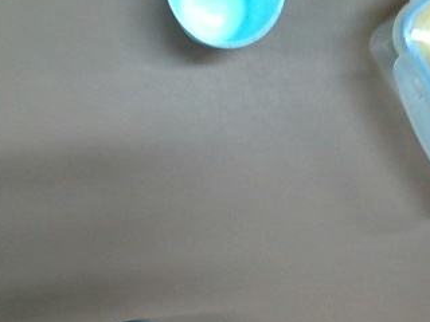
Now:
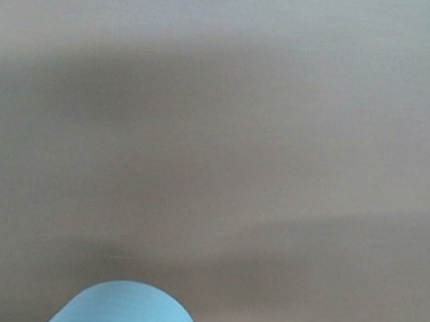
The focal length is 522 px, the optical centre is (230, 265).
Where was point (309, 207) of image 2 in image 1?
[88, 275]
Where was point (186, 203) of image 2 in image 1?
[12, 277]
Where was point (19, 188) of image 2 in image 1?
out of view
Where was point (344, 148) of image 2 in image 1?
[104, 240]
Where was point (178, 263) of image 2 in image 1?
[9, 315]
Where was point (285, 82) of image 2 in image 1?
[64, 205]
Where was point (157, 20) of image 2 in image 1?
out of view
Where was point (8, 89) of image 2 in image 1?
out of view
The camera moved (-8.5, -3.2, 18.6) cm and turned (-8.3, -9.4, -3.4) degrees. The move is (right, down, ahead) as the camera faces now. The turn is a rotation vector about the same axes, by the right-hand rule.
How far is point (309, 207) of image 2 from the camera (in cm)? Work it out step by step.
Match in image 1: (88, 275)
Lens distortion: small
Corrected for the turn = (88, 275) rotated by (8.3, 9.4, 3.4) degrees = (178, 194)
Parallax in x = 178 - 309 = -131 px
Pixels from centre = 178 - 230 = -52 px
Depth = (focal length · move right - pixels from centre · move ahead) / parallax = (522 · (-8.5) - (-52) · 18.6) / (-131) = (-4437 - (-967.2)) / (-131) = -3469.8 / (-131) = 26.5 cm
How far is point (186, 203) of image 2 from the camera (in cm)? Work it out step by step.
Match in image 1: (12, 277)
Lens distortion: small
Corrected for the turn = (12, 277) rotated by (8.3, 9.4, 3.4) degrees = (107, 192)
Parallax in x = 107 - 186 = -79 px
Pixels from centre = 107 - 230 = -123 px
Depth = (focal length · move right - pixels from centre · move ahead) / parallax = (522 · (-8.5) - (-123) · 18.6) / (-79) = (-4437 - (-2287.8)) / (-79) = -2149.2 / (-79) = 27.2 cm
